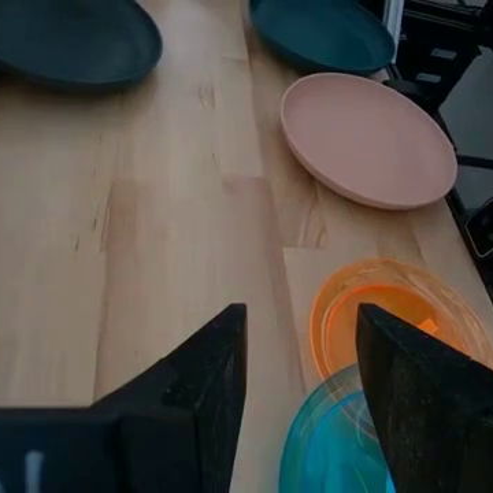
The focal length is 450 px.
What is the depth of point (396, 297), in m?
0.379
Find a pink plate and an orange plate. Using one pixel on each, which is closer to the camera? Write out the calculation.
Pink plate: at (370, 144), depth ≈ 49.0 cm
Orange plate: at (380, 281), depth ≈ 38.3 cm
Compare the depths: 38.3 < 49.0
Closer: orange plate
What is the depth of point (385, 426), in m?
0.088
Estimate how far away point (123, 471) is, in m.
0.036
